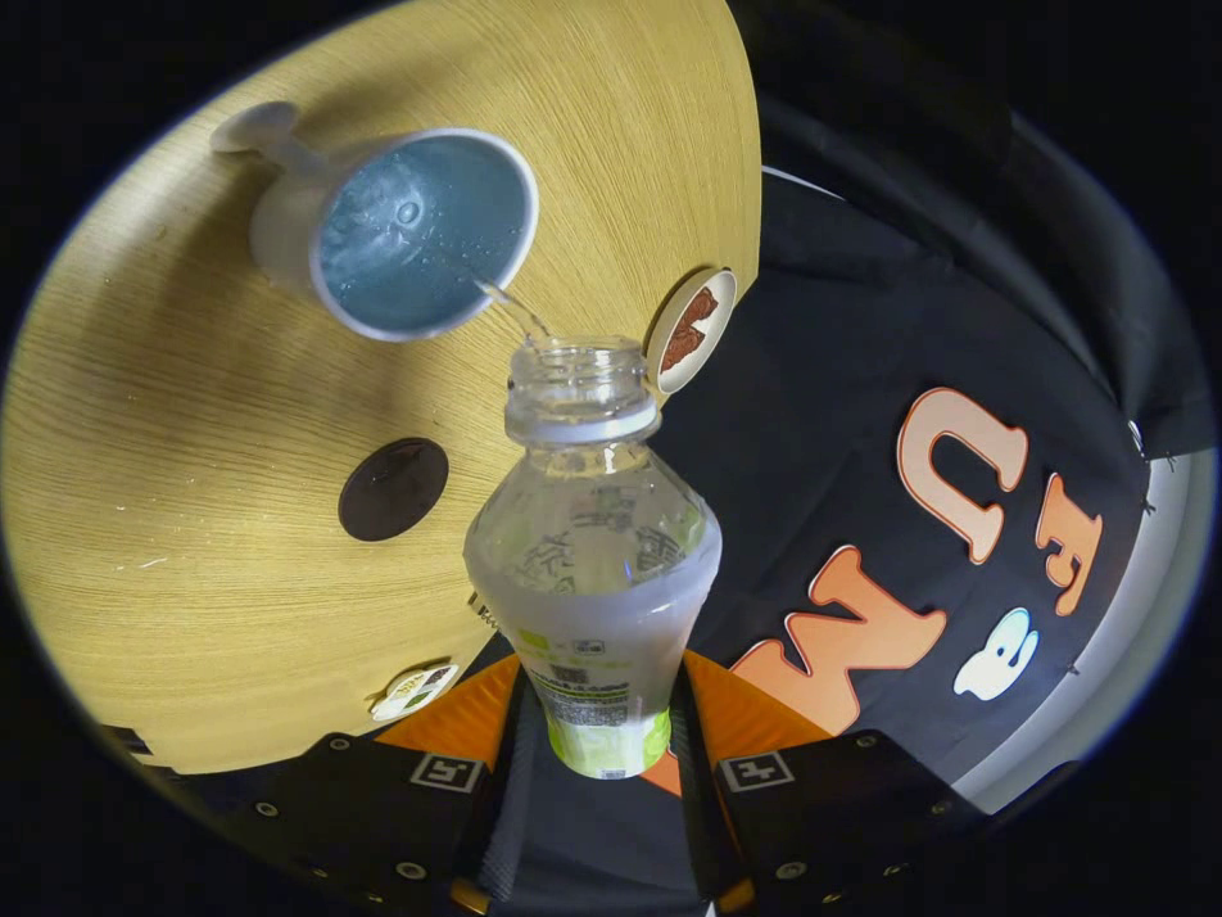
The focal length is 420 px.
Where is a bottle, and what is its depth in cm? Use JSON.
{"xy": [596, 565], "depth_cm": 8.1}
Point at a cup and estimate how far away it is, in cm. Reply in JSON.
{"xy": [403, 231], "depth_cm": 14.4}
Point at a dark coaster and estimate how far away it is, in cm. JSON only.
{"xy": [394, 488], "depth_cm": 31.9}
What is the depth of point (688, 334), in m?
0.559
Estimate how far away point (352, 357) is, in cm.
20.7
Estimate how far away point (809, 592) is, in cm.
59.9
